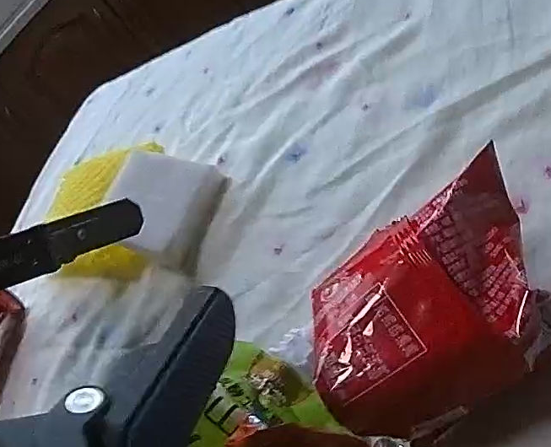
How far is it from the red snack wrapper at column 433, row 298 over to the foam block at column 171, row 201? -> 19.2 centimetres
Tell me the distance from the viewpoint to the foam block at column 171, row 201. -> 28.8 centimetres
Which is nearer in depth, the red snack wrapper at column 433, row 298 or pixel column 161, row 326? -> The red snack wrapper at column 433, row 298
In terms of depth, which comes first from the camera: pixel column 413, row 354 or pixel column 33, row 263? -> Pixel column 413, row 354
